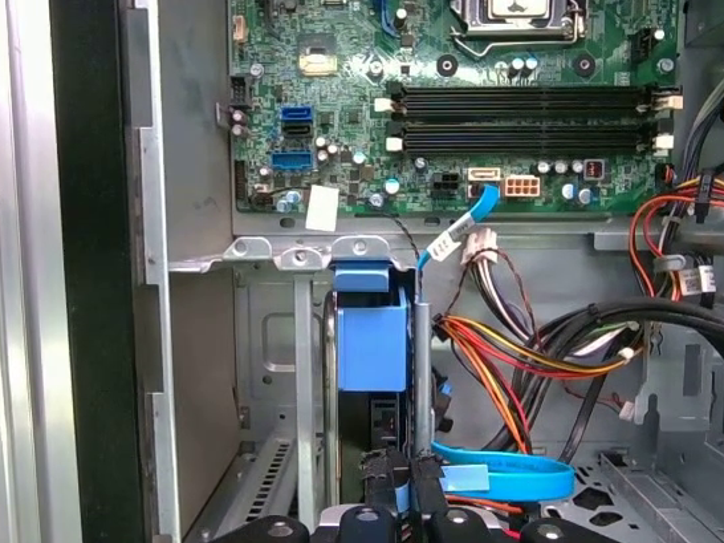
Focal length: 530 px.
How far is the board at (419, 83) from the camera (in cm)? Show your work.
Physical span ≈ 23.6 cm
Opposite edges: (251, 83), (674, 83)
Span in the image = 674 − 251 = 423 px
Depth = focal length × physical span / span in the image = 530 × 23.6 / 423 = 29.6 cm
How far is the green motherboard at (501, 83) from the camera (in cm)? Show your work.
Physical span ≈ 24.7 cm
Opposite edges: (231, 83), (674, 83)
Span in the image = 674 − 231 = 443 px
Depth = focal length × physical span / span in the image = 530 × 24.7 / 443 = 29.6 cm
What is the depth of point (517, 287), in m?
0.31
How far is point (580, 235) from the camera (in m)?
0.31
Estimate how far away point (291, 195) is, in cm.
29.9
